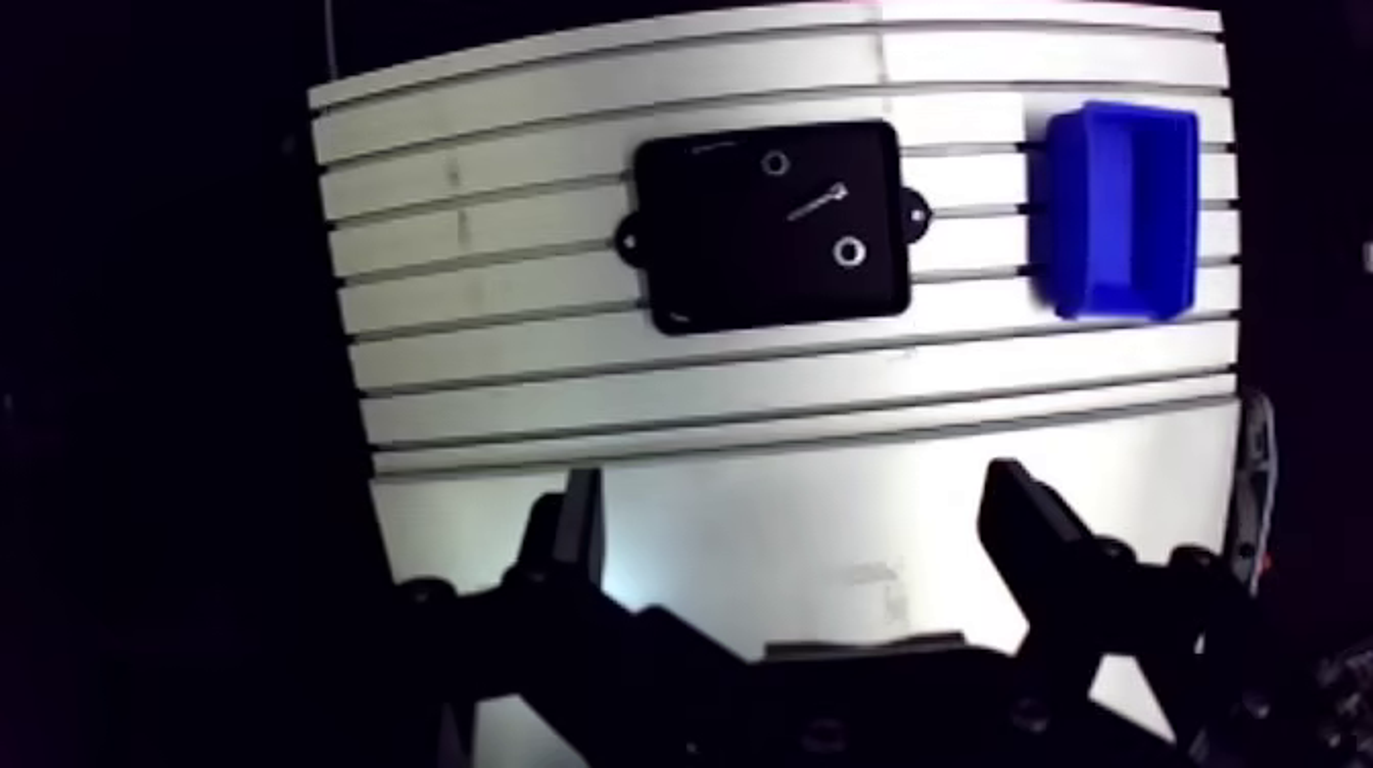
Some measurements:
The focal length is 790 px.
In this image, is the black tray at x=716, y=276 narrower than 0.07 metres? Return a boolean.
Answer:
False
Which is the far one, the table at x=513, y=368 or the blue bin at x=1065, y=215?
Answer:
My answer is the table.
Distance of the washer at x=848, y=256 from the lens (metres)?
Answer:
That's 0.582 metres.
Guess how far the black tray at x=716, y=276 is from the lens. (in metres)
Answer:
About 0.594 metres.
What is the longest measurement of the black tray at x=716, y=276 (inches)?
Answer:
I'd guess 9.7 inches.
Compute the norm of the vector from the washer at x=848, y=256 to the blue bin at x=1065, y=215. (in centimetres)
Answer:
roughly 17.7 centimetres
